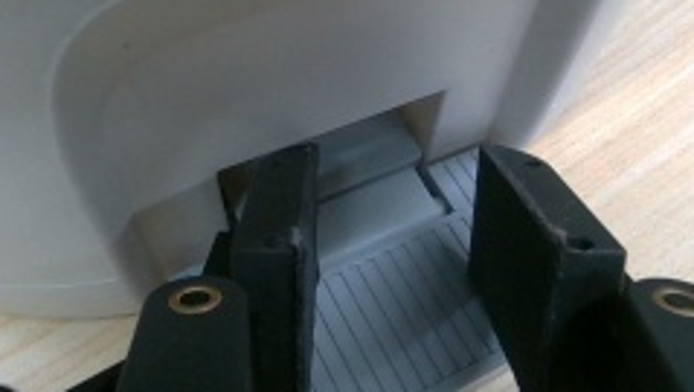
Input: please estimate depth for the point at (303, 196)
Output: Roughly 8.2 cm
Input: Is the separation between the grey ribbed pedal near (405, 317) and the camera under 5.5 cm?
Output: Nope
Input: In the actual world, the point at (286, 59) is how far from the grey ribbed pedal near (405, 317)?
Output: Roughly 4.4 cm
Input: Compare the depth of the point at (646, 335) and the point at (303, 161); which is closer to the camera?
Output: The point at (646, 335)
Input: Estimate the camera's range to the point at (323, 164).
Output: Roughly 11.5 cm
